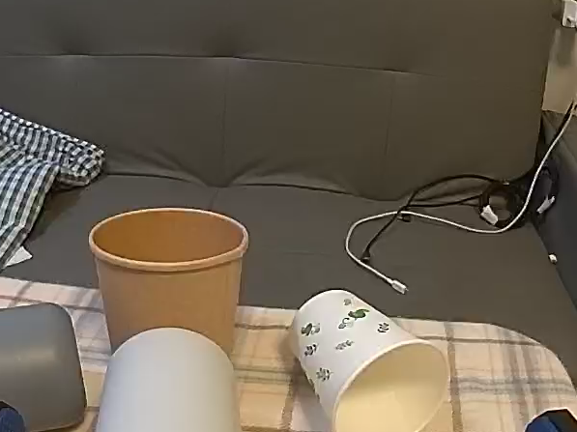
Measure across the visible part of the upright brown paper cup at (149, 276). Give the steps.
Physical size ≈ 7.7 cm
Edge pixels: (97, 274), (240, 282)
Apparent size = √((240 - 97)² + (282 - 274)²) = 143 px
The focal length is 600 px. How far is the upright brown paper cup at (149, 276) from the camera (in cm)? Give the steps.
Depth = focal length × physical size / apparent size = 600 × 7.7 / 143 = 32.3 cm
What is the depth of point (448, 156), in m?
1.039
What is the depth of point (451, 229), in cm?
96.5
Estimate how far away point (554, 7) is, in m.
0.970
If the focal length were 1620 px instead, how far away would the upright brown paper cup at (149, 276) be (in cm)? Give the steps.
Depth = focal length × physical size / apparent size = 1620 × 7.7 / 143 = 87.2 cm
